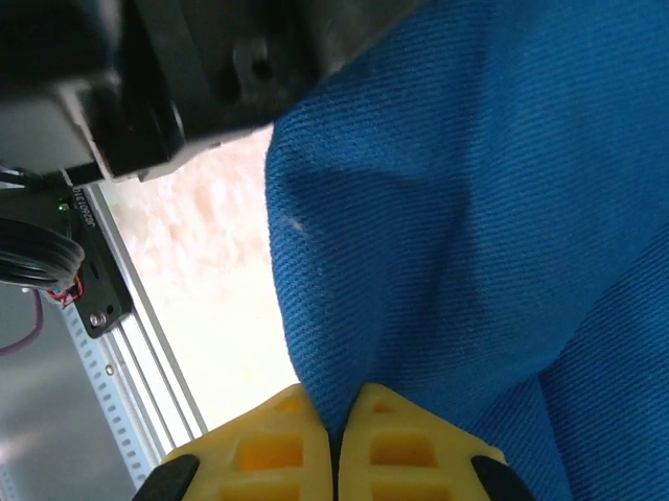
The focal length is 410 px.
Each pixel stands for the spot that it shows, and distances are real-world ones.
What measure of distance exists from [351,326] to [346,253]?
14mm

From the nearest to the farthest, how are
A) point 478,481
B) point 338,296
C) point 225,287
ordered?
point 478,481
point 338,296
point 225,287

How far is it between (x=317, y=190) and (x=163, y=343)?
10.77 inches

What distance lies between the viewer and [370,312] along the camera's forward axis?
87 millimetres

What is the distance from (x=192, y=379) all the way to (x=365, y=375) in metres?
0.24

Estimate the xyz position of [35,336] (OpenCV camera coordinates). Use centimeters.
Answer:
(-26.9, 7.3, 36.5)

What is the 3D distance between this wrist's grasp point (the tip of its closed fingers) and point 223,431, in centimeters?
3.0

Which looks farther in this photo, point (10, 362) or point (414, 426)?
point (10, 362)

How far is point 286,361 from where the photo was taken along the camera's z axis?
24.2 cm

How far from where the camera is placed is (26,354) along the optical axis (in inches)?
18.31

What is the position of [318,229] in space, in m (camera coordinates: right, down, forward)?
(-0.003, -0.005, 0.079)

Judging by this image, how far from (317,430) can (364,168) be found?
2.00 inches

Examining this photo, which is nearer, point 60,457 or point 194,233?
point 194,233

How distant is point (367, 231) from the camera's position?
0.280 feet

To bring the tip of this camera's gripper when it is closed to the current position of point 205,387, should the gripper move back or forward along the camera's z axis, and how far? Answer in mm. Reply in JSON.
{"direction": "forward", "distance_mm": 197}

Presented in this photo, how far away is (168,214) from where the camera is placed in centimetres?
27.9

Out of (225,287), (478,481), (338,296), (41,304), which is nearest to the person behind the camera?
(478,481)

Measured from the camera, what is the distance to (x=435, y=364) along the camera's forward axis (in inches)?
4.13

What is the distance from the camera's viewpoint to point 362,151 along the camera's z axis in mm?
83

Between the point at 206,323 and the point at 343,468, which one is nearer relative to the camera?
the point at 343,468

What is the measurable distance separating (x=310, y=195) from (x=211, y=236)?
19.3 cm

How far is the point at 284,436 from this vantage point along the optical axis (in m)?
0.07

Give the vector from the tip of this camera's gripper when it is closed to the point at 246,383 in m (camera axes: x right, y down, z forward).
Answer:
(-0.058, 0.048, 0.172)

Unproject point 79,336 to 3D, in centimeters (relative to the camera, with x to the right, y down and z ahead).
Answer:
(-24.0, 7.7, 38.4)

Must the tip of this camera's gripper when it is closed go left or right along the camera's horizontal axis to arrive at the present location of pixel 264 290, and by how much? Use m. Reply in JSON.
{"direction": "left", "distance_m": 0.042}

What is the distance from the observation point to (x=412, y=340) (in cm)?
10.3
